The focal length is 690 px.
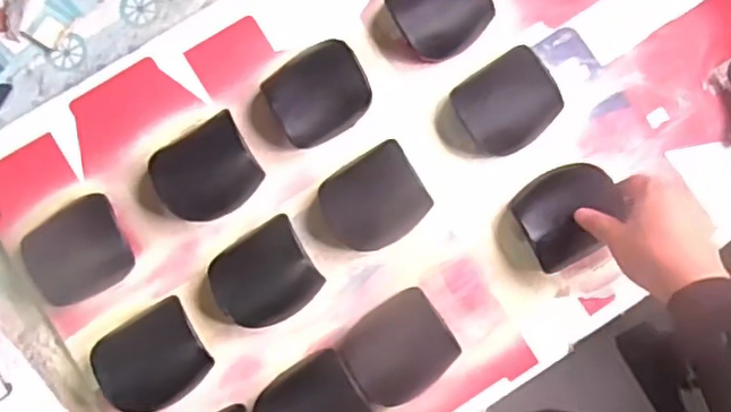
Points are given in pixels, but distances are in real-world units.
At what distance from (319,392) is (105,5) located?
0.44m

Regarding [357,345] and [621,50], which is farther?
[621,50]

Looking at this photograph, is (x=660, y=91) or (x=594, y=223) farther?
(x=660, y=91)

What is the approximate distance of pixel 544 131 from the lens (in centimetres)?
66.6

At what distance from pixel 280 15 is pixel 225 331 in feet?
1.03

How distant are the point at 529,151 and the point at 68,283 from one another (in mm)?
449

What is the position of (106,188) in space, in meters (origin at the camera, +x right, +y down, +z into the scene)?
(-0.248, -0.017, 0.665)

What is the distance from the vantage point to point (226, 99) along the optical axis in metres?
0.68

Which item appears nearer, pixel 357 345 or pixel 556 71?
pixel 357 345

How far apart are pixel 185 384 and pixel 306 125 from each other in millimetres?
259

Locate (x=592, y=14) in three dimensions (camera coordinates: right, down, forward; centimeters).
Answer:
(23.2, -19.6, 71.0)

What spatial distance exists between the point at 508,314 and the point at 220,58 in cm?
37.6

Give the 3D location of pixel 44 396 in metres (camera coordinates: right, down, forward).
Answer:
(-0.297, 0.177, 0.643)

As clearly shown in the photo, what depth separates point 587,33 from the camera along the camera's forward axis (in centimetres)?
70.3

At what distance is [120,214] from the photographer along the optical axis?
2.161 ft

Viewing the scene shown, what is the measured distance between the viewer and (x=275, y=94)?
643 millimetres

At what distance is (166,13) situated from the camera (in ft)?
2.31

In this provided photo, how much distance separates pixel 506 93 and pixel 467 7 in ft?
0.31

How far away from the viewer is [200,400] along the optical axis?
64.3 centimetres

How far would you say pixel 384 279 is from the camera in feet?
2.16

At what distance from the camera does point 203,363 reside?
2.040 ft
